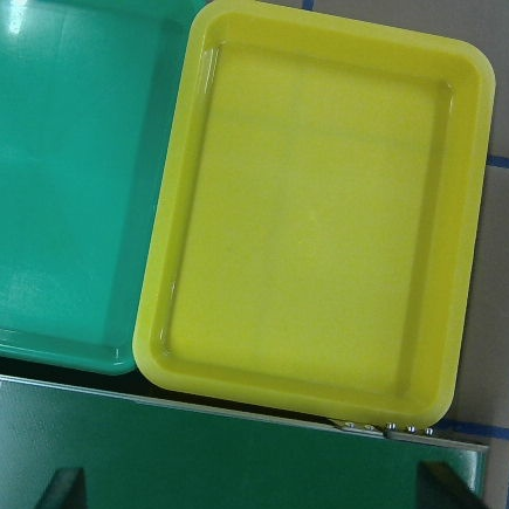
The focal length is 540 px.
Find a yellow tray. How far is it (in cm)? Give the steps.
Location: (307, 275)
Opposite edges: (162, 186), (473, 242)
Size in pixels = √((473 - 162)² + (242 - 186)²) = 316 px
Real size ≈ 25.8 cm
Depth = focal length · real size / size in pixels = 540 · 25.8 / 316 = 44.1 cm
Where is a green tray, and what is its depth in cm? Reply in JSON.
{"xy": [0, 242], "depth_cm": 46.2}
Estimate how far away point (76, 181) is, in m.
0.468
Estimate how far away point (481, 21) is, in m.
0.493
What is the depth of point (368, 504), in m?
0.390
